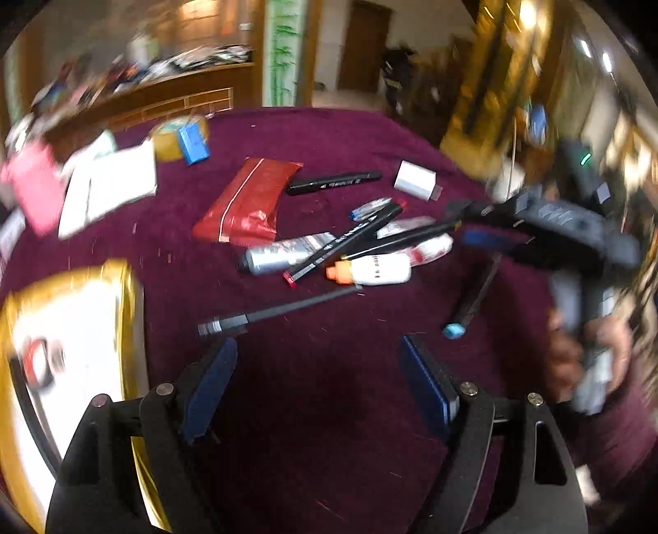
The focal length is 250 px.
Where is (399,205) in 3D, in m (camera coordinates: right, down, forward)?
(0.086, -0.067, 0.247)

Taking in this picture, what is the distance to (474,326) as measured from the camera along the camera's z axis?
0.212 metres

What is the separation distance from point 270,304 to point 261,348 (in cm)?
4.0

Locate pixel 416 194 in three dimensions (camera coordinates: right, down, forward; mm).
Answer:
(147, -112, 343)

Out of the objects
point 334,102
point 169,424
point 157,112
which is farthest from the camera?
point 334,102

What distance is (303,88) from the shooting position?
1055mm

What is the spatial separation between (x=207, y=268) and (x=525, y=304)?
14.51 inches

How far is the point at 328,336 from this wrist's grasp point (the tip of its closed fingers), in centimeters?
6.9

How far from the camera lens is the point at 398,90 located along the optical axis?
2.440m

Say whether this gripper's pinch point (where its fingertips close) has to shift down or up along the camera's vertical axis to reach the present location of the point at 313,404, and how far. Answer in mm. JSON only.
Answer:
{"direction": "down", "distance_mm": 60}

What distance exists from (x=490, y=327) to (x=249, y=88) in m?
1.221

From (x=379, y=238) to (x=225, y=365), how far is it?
0.193 meters

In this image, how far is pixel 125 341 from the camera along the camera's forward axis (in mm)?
126

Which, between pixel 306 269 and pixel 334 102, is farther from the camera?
pixel 334 102

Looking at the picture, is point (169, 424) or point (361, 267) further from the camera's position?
point (361, 267)

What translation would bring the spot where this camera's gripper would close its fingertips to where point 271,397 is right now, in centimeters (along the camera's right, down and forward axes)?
(-3.2, 5.5, 3.0)

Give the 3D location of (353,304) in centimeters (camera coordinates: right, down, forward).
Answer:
(3.2, 3.0, 21.7)

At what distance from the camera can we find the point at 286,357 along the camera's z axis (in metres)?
0.182

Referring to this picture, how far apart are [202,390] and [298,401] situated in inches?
4.20

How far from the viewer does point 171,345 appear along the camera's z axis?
17.3 cm

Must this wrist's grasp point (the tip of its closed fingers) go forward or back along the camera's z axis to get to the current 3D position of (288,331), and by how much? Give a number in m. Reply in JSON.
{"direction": "forward", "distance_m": 0.065}

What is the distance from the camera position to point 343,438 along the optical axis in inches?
5.77

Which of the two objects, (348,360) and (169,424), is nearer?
(169,424)

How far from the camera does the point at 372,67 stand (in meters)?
3.529

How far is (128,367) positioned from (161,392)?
0.293ft

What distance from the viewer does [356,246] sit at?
0.772ft

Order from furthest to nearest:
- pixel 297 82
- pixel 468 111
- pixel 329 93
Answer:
pixel 329 93 > pixel 468 111 > pixel 297 82
